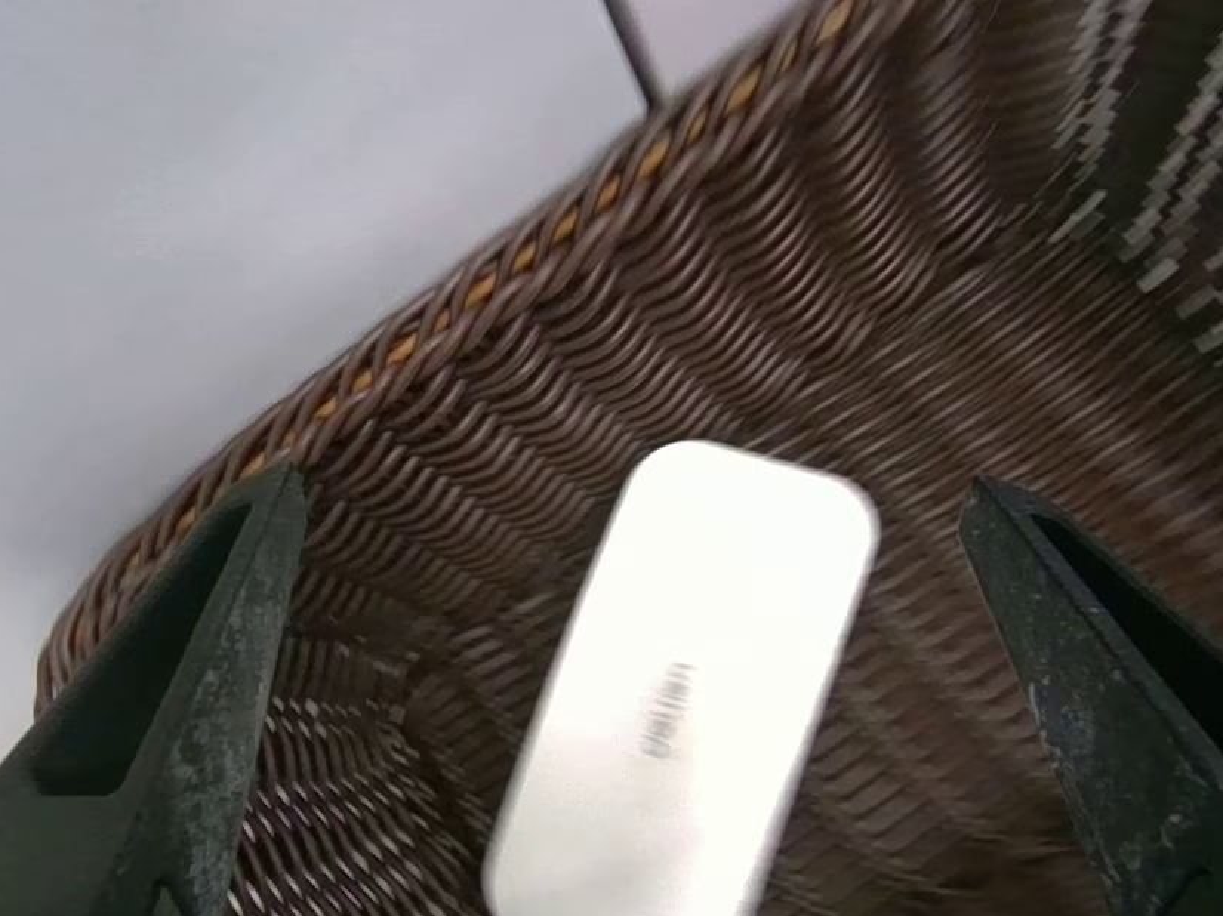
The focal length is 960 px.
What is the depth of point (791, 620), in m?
0.219
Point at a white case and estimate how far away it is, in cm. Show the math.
Position in the image: (690, 675)
Edge pixels: (548, 679), (802, 762)
Apparent size = √((802 − 548)² + (762 − 679)²) = 267 px
Real size ≈ 6.2 cm
Distance = focal length × real size / apparent size = 960 × 6.2 / 267 = 22.3 cm
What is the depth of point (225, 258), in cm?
16.6
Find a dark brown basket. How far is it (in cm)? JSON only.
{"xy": [1072, 249], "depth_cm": 24.3}
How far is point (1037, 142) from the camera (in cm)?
22.1
